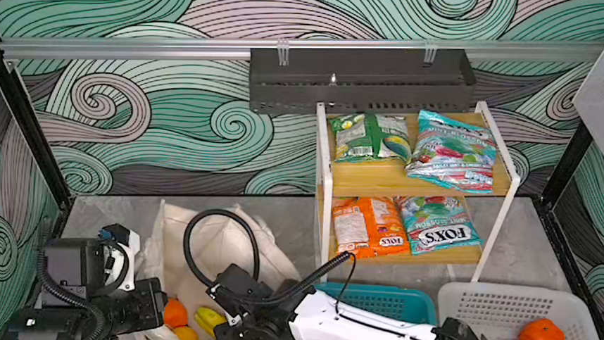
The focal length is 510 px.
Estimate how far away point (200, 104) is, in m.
1.085
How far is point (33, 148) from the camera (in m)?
1.127
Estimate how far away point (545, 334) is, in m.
0.928
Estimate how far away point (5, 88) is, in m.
1.008
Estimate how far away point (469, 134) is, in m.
0.821
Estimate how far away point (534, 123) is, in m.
1.125
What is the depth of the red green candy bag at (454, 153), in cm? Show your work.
Edge pixels: (417, 145), (492, 161)
True size ≈ 11.7 cm
Size in the image = √((492 - 417)² + (161 - 145)²) = 77 px
Depth = focal length × true size / size in the image = 510 × 11.7 / 77 = 77.5 cm
